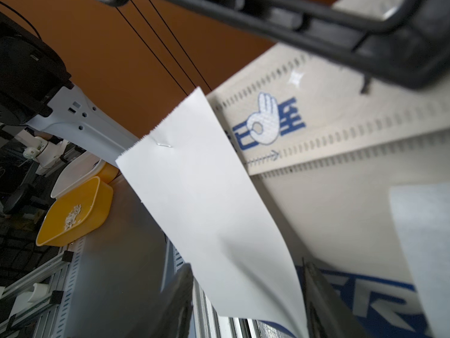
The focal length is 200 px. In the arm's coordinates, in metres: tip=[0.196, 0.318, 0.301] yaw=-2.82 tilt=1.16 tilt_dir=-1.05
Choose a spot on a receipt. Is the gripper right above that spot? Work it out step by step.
Receipt: pixel (209, 201)
Where the gripper would land: (327, 310)
Error right in the picture ≈ -0.009 m
Error up in the picture ≈ 0.025 m
Picture right, in the arm's axes = (cos(yaw), sin(yaw)) = (cos(-2.82), sin(-2.82)) = (-0.949, -0.316)
Picture up, in the arm's axes = (-sin(yaw), cos(yaw)) = (0.316, -0.949)
Move = error right × picture right + error up × picture up = -0.009 × (-0.949, -0.316) + 0.025 × (0.316, -0.949) = (0.016, -0.021) m
Goal = tip + move = (0.196, 0.318) + (0.016, -0.021) = (0.212, 0.297) m
Length of the move = √(0.016² + (-0.021)²) = 0.026 m
Lined up (within 0.02 m)? 0.026 ≥ 0.02, so no
